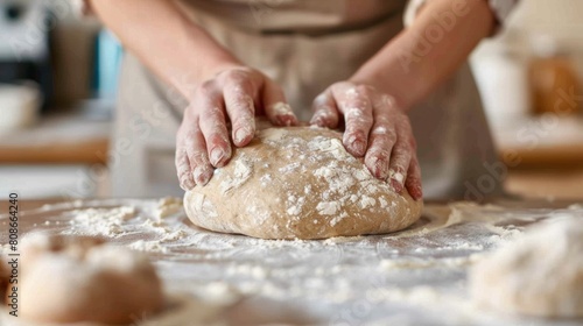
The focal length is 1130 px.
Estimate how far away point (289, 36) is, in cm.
127.1
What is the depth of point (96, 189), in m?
1.90
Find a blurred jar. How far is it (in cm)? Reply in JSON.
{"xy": [553, 79], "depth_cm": 224.5}
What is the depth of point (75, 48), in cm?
229.1
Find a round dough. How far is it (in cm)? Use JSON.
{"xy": [299, 190], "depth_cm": 96.1}
